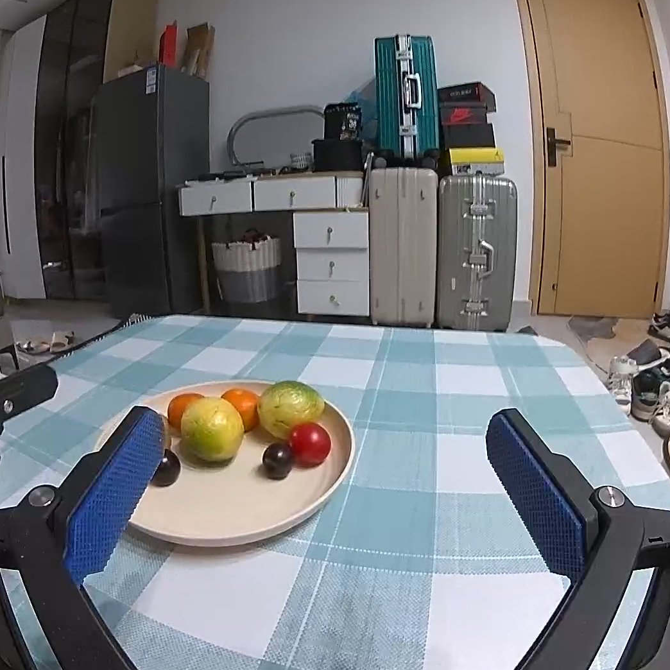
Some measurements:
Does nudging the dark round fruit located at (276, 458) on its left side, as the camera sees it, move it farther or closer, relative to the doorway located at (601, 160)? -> closer
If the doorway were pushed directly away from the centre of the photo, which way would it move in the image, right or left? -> right
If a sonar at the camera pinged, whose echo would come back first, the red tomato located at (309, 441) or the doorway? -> the red tomato
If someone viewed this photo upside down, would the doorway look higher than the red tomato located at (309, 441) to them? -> no
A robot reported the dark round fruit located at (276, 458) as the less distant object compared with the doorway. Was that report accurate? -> yes
